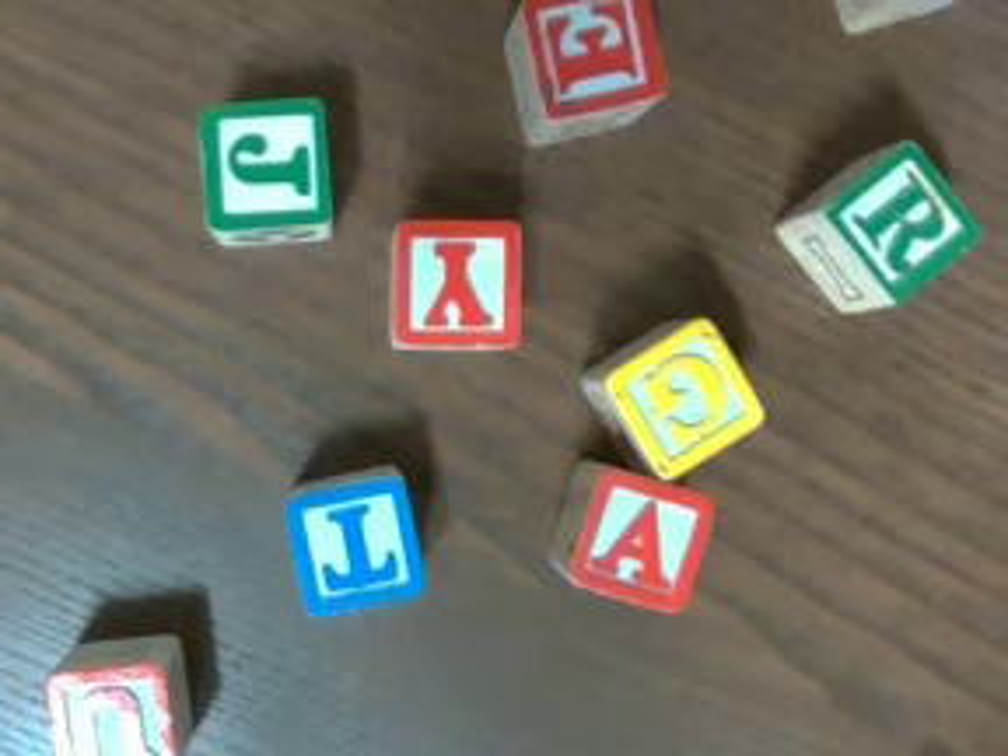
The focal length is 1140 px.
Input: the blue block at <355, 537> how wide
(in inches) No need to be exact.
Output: 1 in or so.
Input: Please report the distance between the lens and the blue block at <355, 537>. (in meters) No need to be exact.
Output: Approximately 0.28 m.
